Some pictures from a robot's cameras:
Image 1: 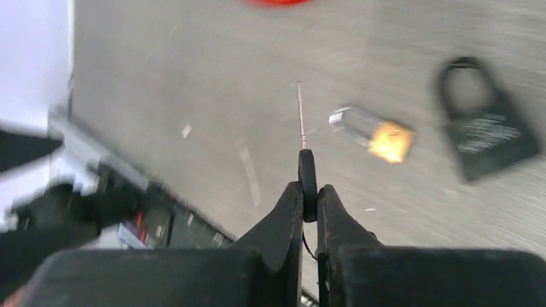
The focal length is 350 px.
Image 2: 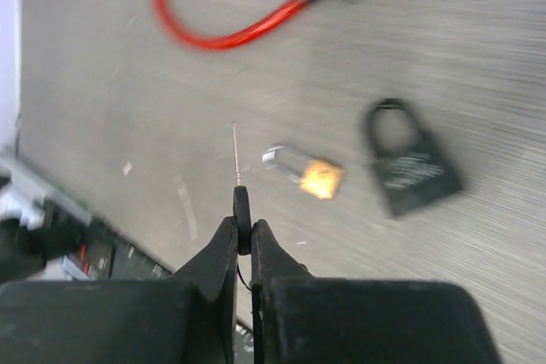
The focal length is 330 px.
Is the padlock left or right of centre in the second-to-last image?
right
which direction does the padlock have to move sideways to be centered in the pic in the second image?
left
